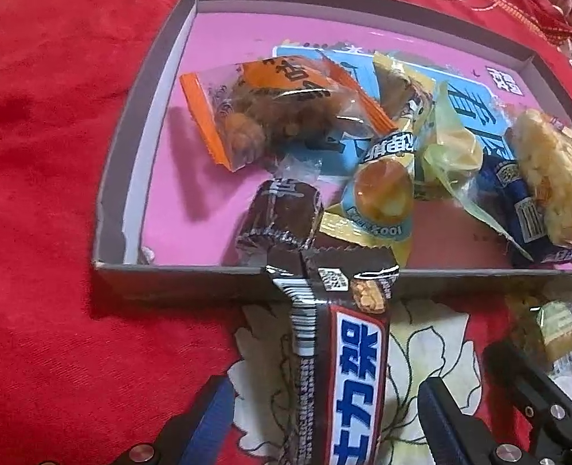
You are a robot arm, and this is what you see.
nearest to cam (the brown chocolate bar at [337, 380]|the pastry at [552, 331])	the brown chocolate bar
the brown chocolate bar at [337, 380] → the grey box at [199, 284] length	52 mm
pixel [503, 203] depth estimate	161 mm
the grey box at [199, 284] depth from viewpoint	110 mm
